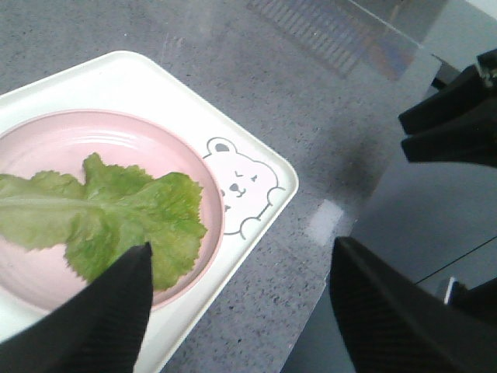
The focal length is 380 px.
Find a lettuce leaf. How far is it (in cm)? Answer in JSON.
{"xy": [123, 209], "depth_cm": 30.1}
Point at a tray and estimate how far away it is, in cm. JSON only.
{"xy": [121, 81], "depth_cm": 42.0}
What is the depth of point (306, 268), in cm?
36.1
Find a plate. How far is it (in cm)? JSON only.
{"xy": [56, 141], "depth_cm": 33.6}
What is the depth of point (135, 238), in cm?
28.8
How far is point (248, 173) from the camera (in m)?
0.408
